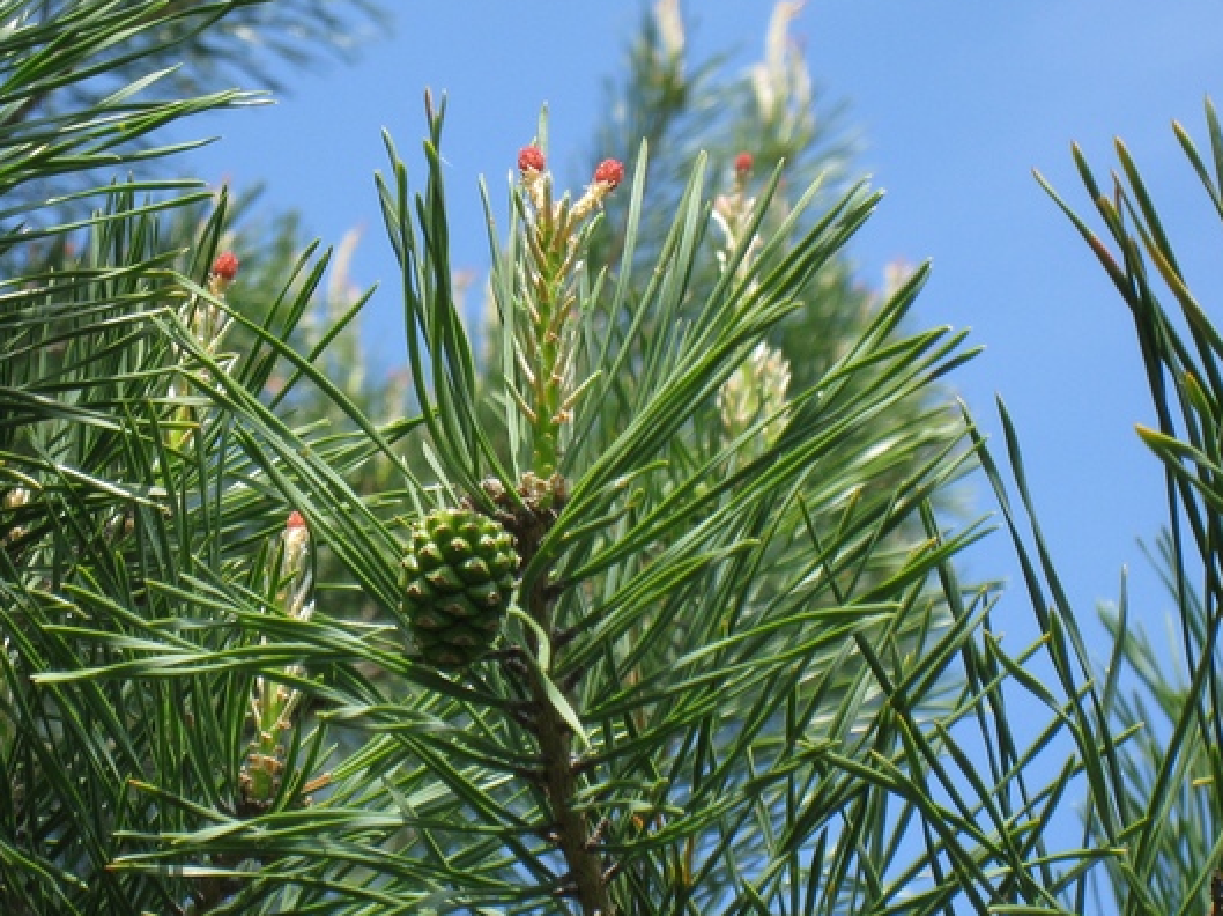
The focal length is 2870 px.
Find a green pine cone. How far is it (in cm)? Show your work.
Pixel: (456, 586)
Opposite edges: (445, 667), (468, 510)
Size in pixels = sqrt((468 - 445)^2 + (667 - 510)^2) = 159 px
Real size ≈ 3.3 cm
Depth = focal length * real size / size in pixels = 2870 * 3.3 / 159 = 59.6 cm
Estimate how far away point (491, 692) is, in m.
0.615
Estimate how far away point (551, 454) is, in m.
0.632
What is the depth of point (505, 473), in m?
0.633
